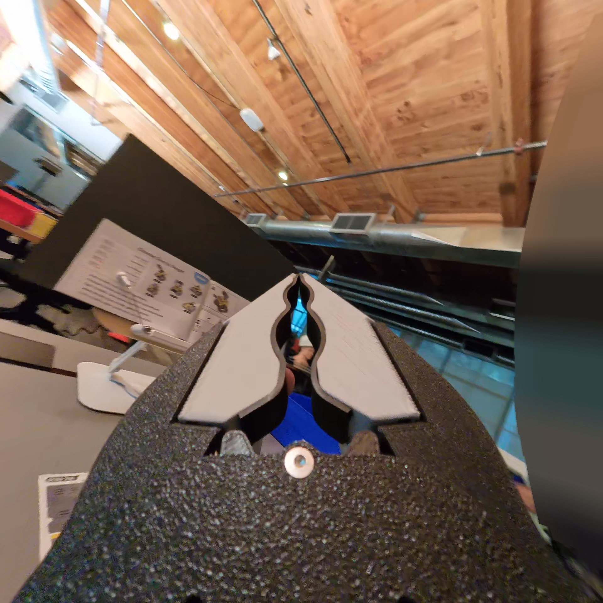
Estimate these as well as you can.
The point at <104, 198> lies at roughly 0.38 m from the camera.
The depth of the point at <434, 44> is 1.97 m.
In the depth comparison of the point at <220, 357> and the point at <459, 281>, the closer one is the point at <220, 357>.
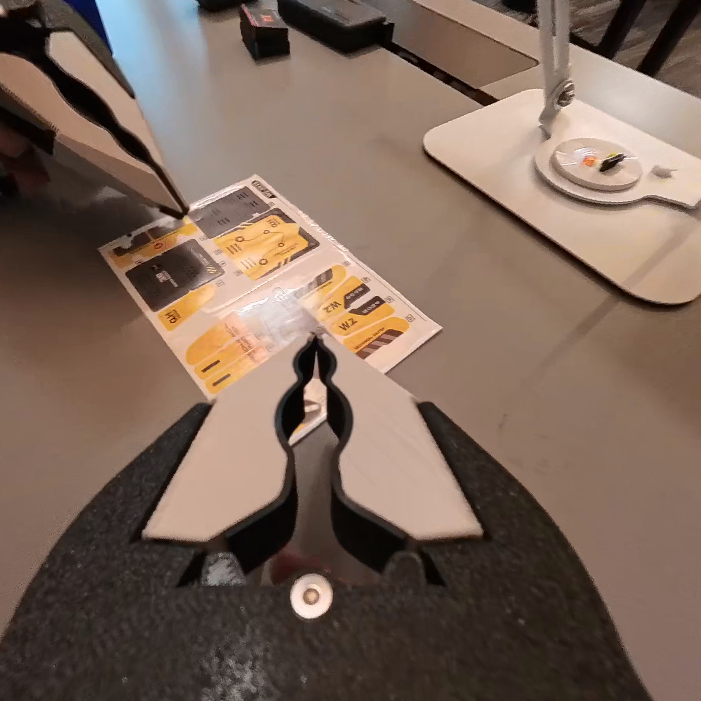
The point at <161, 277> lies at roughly 0.22 m from the camera.
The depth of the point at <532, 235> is 0.26 m.
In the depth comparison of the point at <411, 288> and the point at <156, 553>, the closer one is the point at <156, 553>.
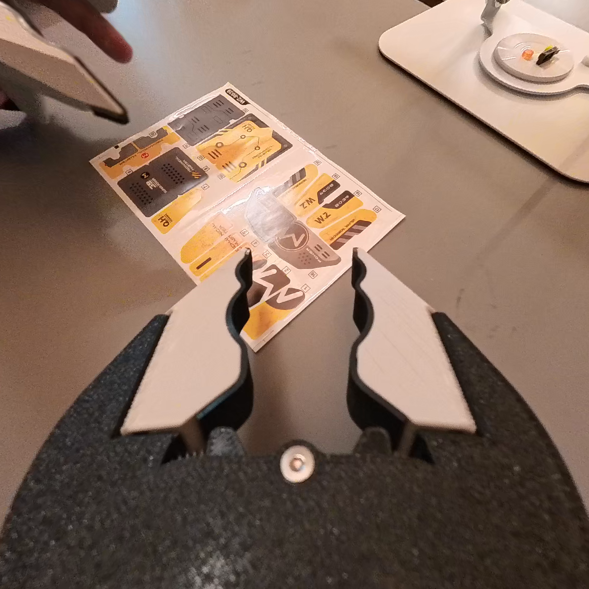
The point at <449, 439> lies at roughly 0.06 m from the camera.
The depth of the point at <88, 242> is 0.19 m.
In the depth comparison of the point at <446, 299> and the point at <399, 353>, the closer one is the point at <399, 353>.
